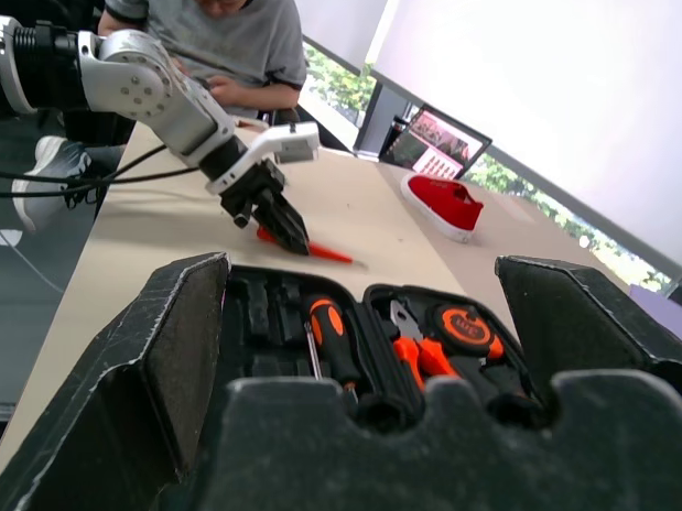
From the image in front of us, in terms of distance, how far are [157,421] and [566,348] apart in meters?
0.07

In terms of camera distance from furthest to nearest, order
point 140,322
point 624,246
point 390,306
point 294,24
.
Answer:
point 294,24 → point 624,246 → point 390,306 → point 140,322

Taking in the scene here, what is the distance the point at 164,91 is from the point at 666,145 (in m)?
0.86

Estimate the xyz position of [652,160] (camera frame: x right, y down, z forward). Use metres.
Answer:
(0.581, -0.178, 0.807)

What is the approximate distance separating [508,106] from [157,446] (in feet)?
3.92

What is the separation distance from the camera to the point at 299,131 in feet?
1.30

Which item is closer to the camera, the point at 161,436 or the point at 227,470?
the point at 227,470

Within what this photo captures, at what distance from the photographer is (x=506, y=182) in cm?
107.3

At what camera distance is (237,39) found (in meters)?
1.09

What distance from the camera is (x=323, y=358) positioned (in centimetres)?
31.6

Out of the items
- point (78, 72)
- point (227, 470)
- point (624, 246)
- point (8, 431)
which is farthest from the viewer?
point (624, 246)

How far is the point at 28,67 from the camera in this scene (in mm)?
293

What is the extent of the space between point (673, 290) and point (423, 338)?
2.185 feet

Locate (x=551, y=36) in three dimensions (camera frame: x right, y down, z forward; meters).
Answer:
(0.489, -0.508, 1.004)

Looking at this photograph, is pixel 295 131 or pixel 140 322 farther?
pixel 295 131

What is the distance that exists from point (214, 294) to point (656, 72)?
1.01m

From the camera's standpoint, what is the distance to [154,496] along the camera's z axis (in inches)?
2.58

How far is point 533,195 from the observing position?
1005 millimetres

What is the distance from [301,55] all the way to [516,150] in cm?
64.6

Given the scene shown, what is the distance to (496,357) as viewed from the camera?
377mm

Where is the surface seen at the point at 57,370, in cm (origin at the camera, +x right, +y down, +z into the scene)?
(-17.1, 7.0, 25.7)

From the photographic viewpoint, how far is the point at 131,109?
0.33 metres

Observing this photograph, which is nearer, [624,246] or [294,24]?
[624,246]
